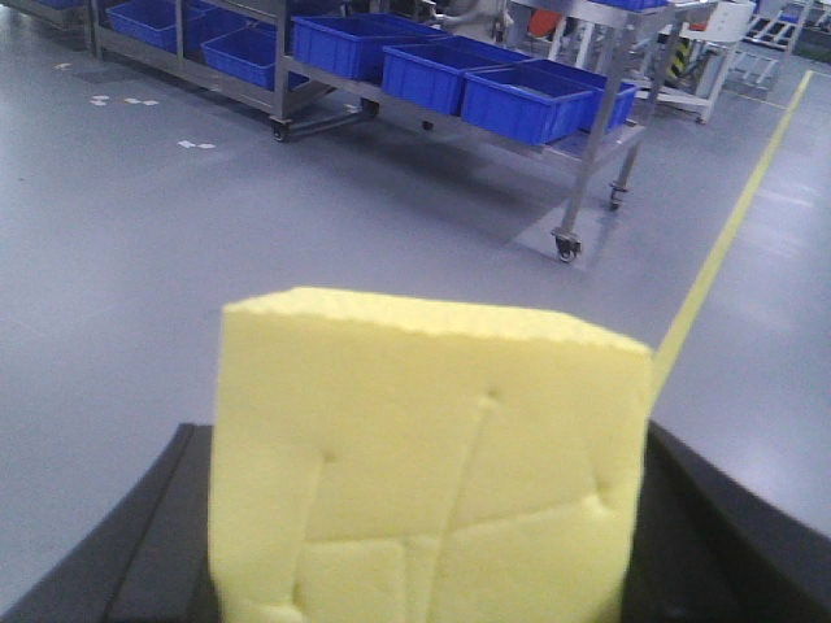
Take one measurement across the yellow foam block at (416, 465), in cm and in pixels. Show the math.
Actual span ≈ 5.8 cm
Opposite edges: (211, 450), (641, 483)
Span in pixels = √((641 - 211)² + (483 - 450)²) = 431 px
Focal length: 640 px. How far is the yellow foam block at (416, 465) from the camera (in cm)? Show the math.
Depth = focal length · actual span / span in pixels = 640 · 5.8 / 431 = 8.6 cm
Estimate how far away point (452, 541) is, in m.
0.084
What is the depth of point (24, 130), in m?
2.634
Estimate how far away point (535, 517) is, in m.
0.085
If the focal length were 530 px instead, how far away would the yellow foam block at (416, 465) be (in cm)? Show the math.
Depth = focal length · actual span / span in pixels = 530 · 5.8 / 431 = 7.1 cm
